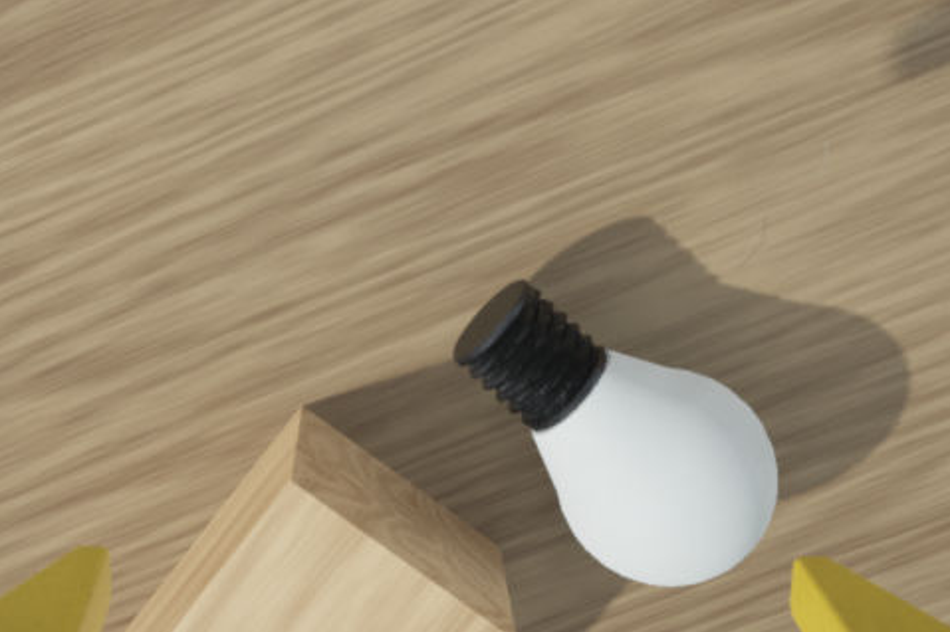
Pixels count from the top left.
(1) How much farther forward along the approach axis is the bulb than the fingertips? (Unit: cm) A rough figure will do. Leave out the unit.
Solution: 7
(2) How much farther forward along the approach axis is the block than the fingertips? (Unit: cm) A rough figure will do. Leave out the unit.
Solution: 7
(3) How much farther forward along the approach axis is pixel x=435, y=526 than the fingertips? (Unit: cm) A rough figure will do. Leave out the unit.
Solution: 9
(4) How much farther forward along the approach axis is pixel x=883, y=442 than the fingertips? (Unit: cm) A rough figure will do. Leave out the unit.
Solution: 10
